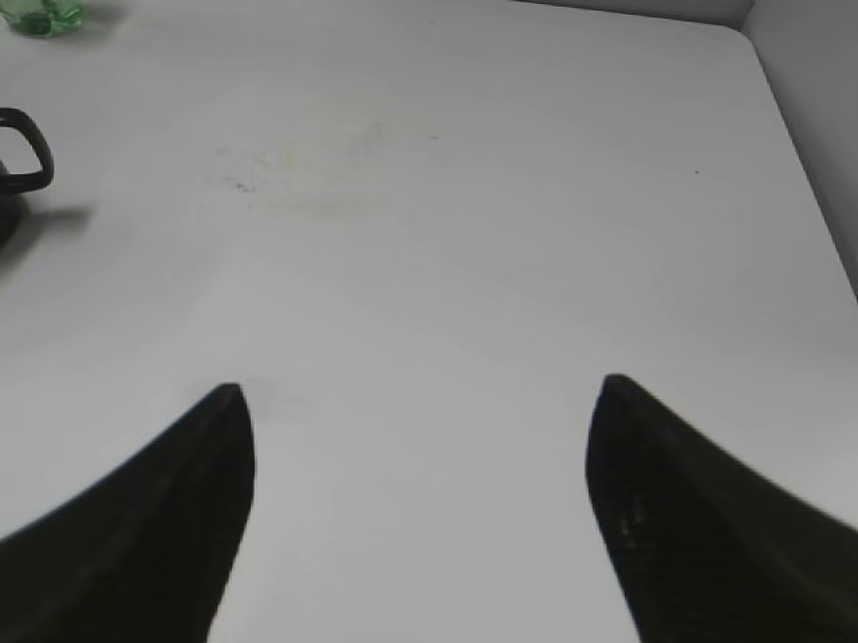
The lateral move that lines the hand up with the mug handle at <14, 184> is 0.23 m to the left.
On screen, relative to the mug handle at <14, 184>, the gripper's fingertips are lower.
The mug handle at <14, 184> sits 0.38 m from the camera.
